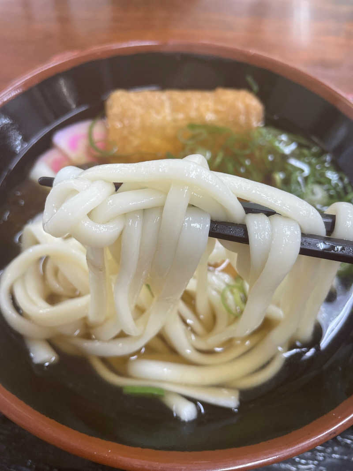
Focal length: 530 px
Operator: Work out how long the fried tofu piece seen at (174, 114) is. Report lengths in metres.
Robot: 0.080 m
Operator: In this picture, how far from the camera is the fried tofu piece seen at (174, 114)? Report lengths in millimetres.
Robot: 271 mm
